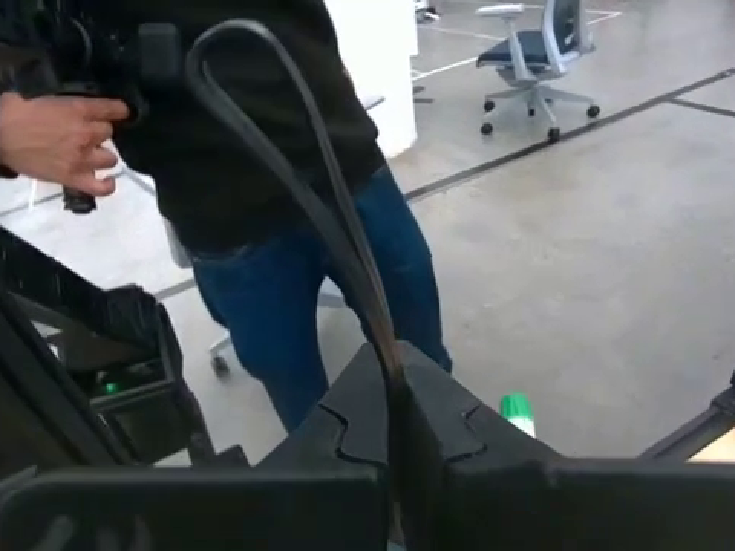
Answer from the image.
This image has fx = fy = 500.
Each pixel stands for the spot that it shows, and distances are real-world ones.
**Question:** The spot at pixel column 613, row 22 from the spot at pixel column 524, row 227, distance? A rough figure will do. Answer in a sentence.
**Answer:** The estimated distance from the spot at pixel column 524, row 227 to the spot at pixel column 613, row 22 is 3.4 meters.

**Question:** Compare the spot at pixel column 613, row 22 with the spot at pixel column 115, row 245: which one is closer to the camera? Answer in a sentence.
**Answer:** Comparing how far the spot at pixel column 613, row 22 and the spot at pixel column 115, row 245 are from the camera, the nearer is the spot at pixel column 115, row 245.

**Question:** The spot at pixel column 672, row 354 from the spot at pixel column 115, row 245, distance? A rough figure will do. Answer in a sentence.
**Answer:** Between the spot at pixel column 672, row 354 and the spot at pixel column 115, row 245, the distance is 2.5 meters.

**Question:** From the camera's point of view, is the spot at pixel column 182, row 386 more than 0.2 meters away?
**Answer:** Yes

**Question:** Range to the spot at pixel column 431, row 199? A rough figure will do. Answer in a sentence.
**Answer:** The spot at pixel column 431, row 199 is at a depth of 2.5 meters.

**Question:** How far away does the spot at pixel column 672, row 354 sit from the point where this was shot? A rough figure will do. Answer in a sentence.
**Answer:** The spot at pixel column 672, row 354 has a depth from the camera of 1.5 meters.

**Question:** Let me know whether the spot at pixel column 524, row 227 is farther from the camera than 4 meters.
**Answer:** No

